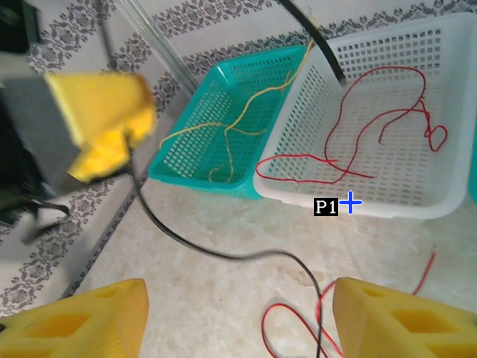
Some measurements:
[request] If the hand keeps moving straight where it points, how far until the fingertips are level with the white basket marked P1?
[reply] 9.3 in.
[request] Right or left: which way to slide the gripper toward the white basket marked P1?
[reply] Right.
